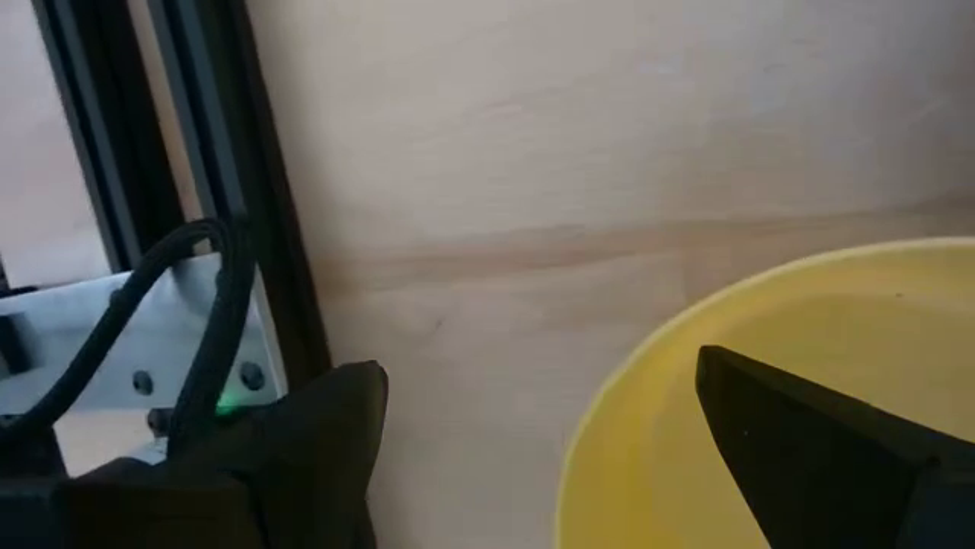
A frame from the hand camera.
left/right shift for the yellow bowl @ <855, 317> (inches) = right 3.1
end effector approach offset of the yellow bowl @ <855, 317> (inches) = 0.4
